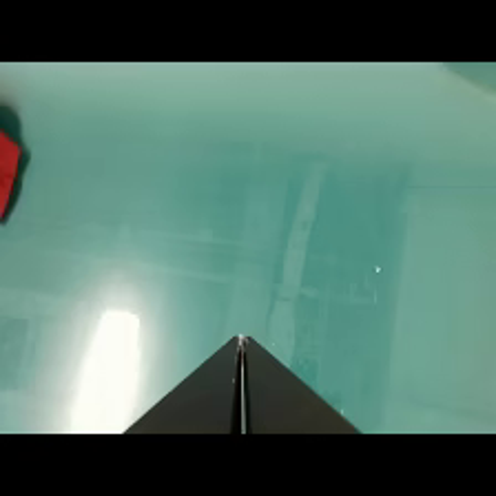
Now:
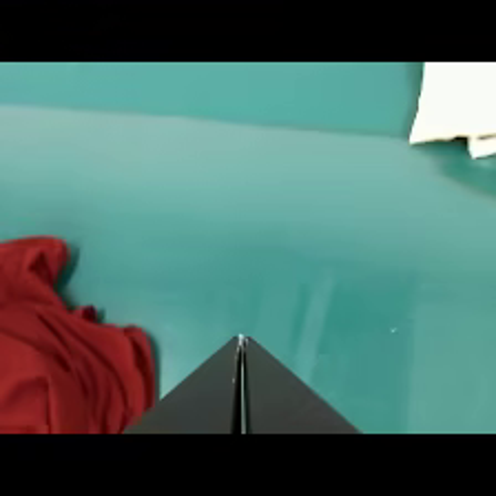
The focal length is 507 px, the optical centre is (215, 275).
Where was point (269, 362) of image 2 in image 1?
on the gripper
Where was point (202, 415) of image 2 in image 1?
on the gripper
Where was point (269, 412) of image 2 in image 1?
on the gripper
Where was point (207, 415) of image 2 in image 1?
on the gripper
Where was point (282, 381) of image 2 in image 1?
on the gripper
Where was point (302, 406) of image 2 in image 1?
on the gripper
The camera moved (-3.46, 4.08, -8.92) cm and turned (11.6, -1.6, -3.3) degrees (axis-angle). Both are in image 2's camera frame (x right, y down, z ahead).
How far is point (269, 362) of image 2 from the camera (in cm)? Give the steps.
Same point in image 1: it moves with the camera, so can't triangulate
Depth: about 14.3 cm
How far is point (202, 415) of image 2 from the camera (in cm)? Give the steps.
Same point in image 1: it moves with the camera, so can't triangulate
Depth: about 11.1 cm
